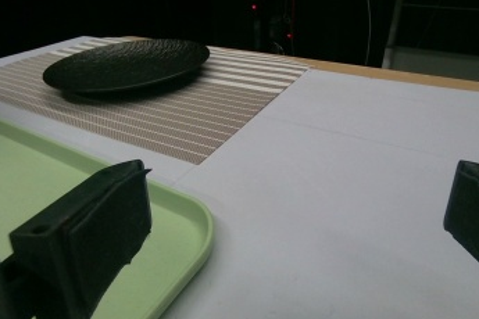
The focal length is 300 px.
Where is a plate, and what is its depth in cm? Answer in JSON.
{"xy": [133, 64], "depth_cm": 42.9}
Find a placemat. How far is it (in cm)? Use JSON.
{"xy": [179, 122], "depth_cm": 30.2}
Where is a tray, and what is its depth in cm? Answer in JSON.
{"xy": [32, 168], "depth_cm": 23.9}
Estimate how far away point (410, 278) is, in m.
0.158
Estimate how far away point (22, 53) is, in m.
0.520
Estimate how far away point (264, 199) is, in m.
0.210
